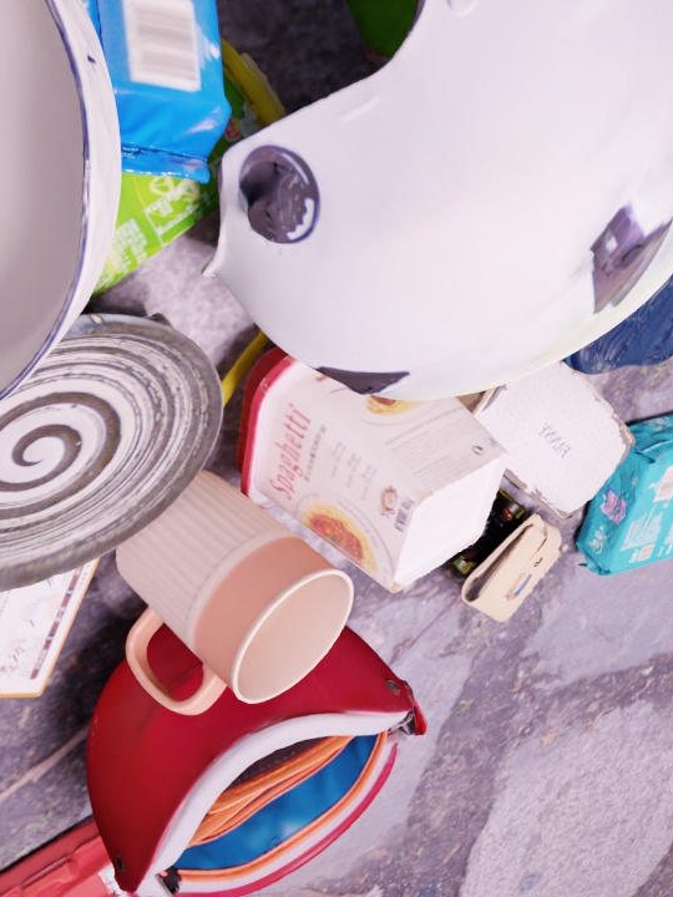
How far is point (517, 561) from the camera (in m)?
0.860
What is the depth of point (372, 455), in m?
0.584
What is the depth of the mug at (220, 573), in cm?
61.7
